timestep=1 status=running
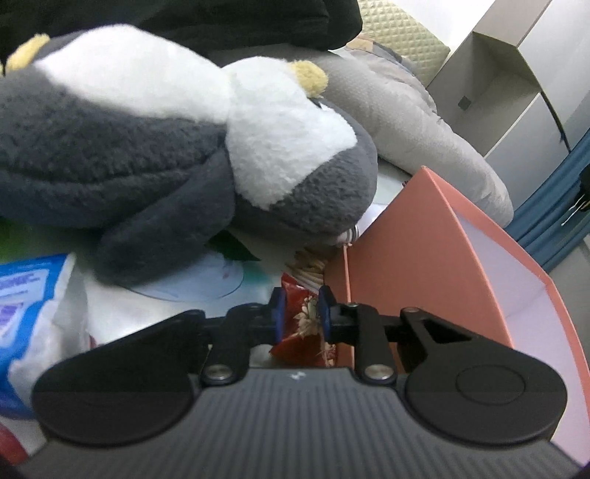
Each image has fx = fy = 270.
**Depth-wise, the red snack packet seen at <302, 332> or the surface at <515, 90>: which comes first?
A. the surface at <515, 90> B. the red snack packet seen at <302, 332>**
B

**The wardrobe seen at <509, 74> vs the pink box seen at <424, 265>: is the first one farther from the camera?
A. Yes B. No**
A

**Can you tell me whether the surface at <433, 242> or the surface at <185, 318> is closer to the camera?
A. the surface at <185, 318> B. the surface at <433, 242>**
A

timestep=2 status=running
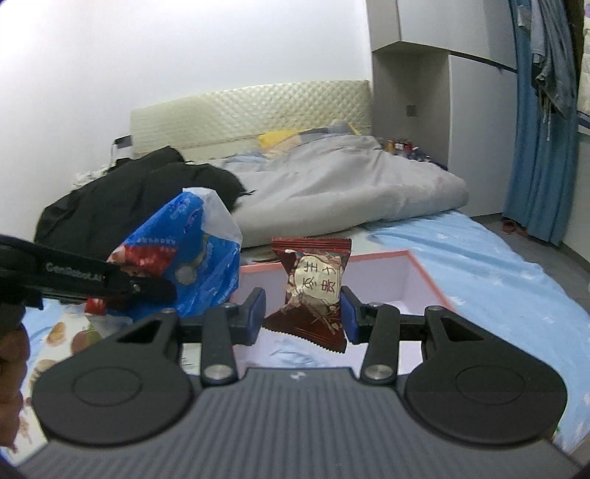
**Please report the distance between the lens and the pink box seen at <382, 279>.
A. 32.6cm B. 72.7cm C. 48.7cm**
C

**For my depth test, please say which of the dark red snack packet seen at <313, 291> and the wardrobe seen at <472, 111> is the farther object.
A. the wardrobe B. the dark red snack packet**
A

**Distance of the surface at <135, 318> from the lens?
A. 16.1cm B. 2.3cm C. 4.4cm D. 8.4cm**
A

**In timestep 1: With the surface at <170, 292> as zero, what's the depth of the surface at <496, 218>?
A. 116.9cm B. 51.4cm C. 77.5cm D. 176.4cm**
B

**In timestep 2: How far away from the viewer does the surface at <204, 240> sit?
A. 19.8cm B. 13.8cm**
A

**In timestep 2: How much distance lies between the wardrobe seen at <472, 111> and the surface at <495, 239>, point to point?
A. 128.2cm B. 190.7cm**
A

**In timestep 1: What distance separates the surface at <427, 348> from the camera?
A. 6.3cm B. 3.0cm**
A

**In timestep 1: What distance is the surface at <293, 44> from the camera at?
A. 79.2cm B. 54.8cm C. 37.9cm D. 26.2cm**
D

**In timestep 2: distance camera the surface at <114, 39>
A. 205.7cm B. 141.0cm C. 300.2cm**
B

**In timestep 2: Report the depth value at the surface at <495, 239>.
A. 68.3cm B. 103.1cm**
A

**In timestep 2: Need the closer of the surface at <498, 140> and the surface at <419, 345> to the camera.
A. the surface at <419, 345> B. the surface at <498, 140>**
A

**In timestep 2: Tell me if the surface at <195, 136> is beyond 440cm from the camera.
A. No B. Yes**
A

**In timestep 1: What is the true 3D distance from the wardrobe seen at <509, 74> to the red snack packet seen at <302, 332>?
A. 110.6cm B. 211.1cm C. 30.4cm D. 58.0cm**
B

